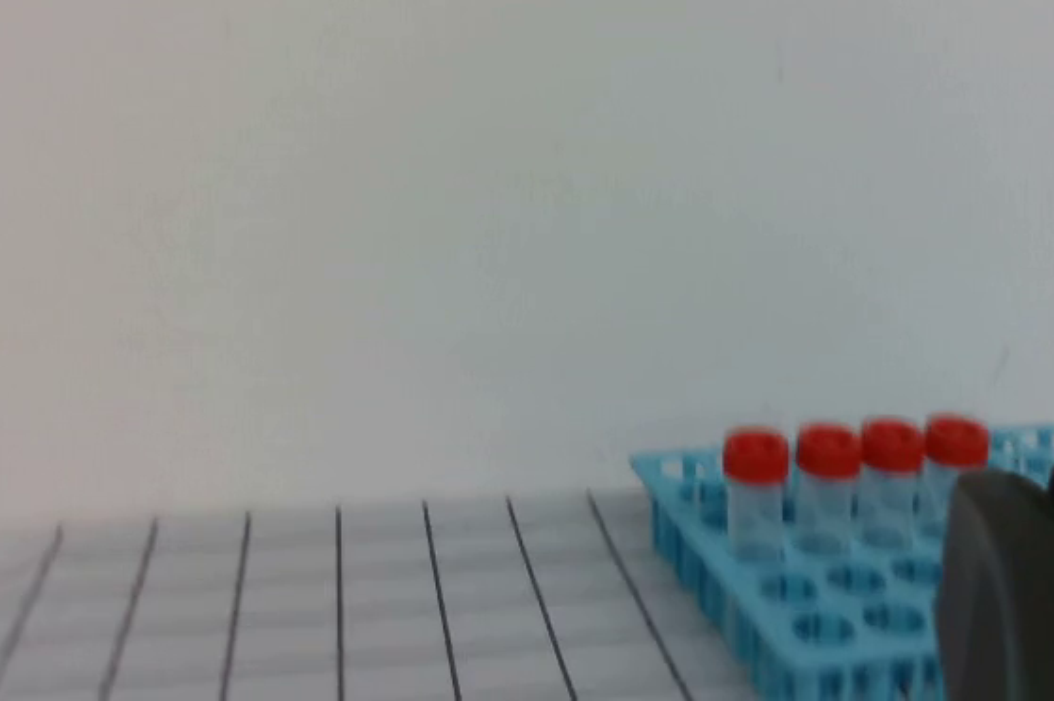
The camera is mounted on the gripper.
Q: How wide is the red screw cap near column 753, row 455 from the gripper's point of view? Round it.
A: 3 centimetres.
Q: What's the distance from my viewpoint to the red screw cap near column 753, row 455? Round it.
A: 50 centimetres.
